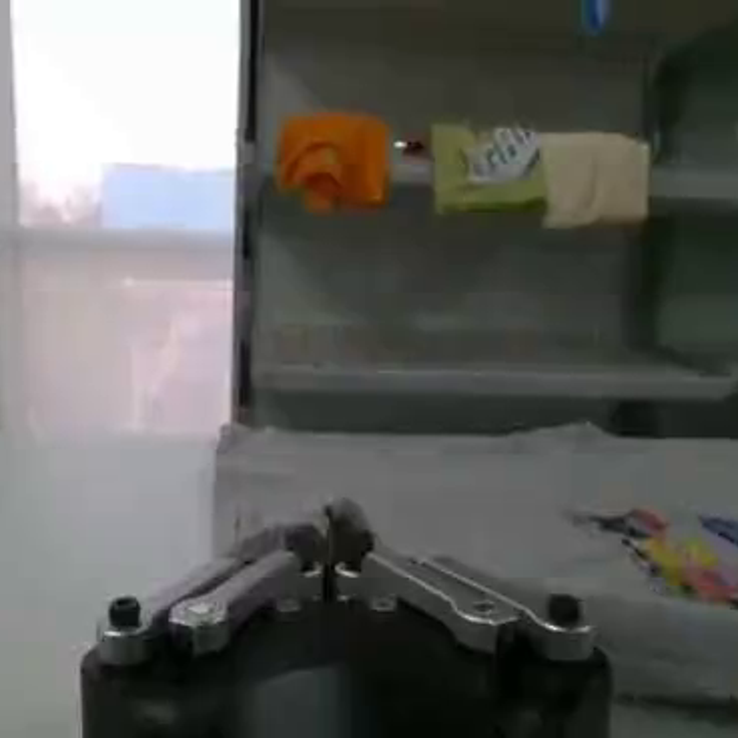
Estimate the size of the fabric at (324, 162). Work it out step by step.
True size: about 18.2 cm
Opposite edges: (277, 162), (388, 162)
Size in the image = 388 - 277 = 111 px
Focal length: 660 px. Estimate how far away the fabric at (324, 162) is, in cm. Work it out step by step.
Depth = focal length * true size / size in the image = 660 * 18.2 / 111 = 108.2 cm
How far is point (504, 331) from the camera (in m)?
1.55
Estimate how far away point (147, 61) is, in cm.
158.0
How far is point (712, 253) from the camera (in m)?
1.31
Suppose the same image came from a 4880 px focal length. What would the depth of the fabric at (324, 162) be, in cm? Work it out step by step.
Depth = focal length * true size / size in the image = 4880 * 18.2 / 111 = 800.1 cm
